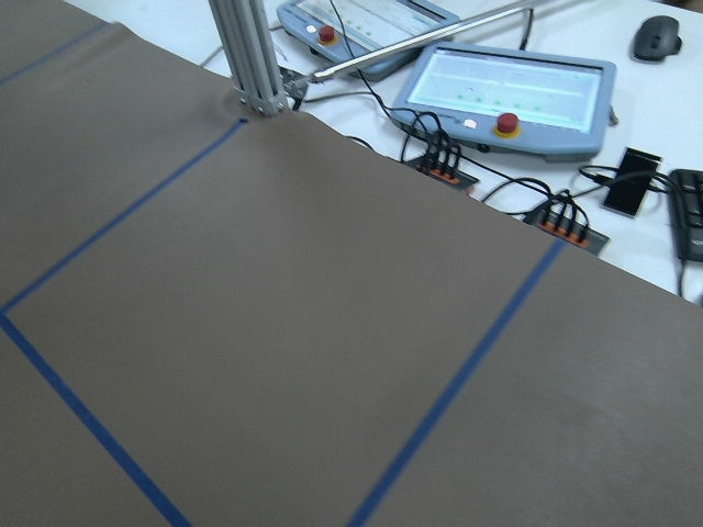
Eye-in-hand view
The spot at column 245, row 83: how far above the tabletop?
Its height is 0.063 m.
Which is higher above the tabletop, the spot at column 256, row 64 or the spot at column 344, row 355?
The spot at column 256, row 64 is higher.
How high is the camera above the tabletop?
The camera is at 0.405 m.
